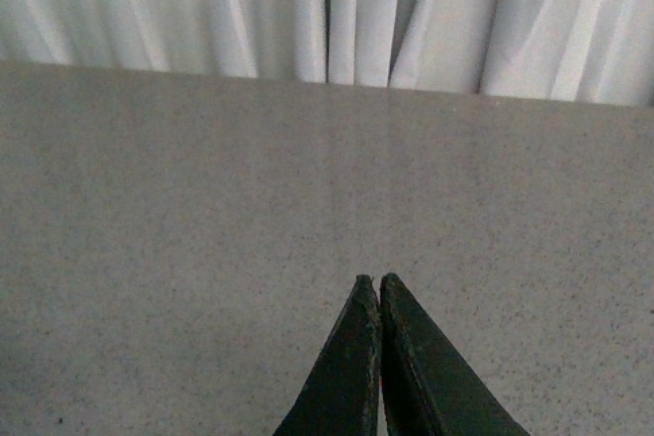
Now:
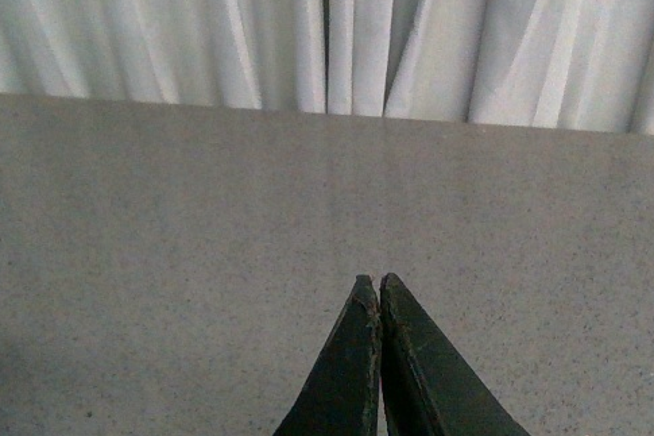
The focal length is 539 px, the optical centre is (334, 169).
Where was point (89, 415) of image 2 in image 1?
[60, 421]
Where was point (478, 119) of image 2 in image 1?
[490, 90]
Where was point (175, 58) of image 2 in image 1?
[164, 22]
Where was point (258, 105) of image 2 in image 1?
[253, 73]
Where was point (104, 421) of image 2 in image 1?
[76, 429]
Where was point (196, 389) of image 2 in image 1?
[179, 392]
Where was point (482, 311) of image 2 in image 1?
[497, 305]
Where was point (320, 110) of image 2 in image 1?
[320, 78]
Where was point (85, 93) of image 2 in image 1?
[68, 59]
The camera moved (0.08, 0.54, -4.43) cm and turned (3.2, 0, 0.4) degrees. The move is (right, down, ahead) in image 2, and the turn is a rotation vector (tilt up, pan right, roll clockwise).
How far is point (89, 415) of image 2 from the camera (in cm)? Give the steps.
Same point in image 1: (60, 421)
Lens distortion: small
Without the rotation = (60, 421) rotated by (-3.2, 0, -0.4) degrees = (54, 461)
Shift in y = 461 - 415 = 46 px
Pixels from centre = 461 - 169 = 292 px
Depth = (focal length × move down - pixels from centre × move ahead) / shift = (539 × 0.54 - 292 × (-4.43)) / 46 = (291.06 - (-1293.56)) / 46 = 1584.62 / 46 = 34.4 cm
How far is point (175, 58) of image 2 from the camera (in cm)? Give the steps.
Same point in image 1: (164, 22)
Lens distortion: small
Without the rotation = (164, 22) rotated by (-3.2, 0, -0.4) degrees = (165, 55)
Shift in x = 165 - 175 = -10 px
Pixels from centre = 165 - 334 = -169 px
Depth = (focal length × move right - pixels from centre × move ahead) / shift = (539 × 0.08 - (-169) × (-4.43)) / (-10) = (43.12 - 748.67) / (-10) = -705.55 / (-10) = 70.6 cm
